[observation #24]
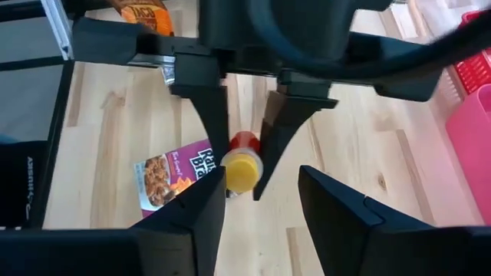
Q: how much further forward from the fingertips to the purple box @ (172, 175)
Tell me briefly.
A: Around 16.5 cm to go.
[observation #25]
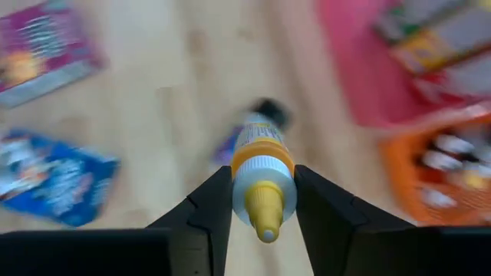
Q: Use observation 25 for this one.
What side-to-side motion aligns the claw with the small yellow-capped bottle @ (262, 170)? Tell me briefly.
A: Best guess: 0.4 cm to the left.
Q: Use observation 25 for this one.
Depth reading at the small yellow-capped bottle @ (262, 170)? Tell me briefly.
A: I'd estimate 9.8 cm.
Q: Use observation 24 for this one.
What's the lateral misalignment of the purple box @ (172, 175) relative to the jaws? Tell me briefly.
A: That's 9.6 cm to the left.
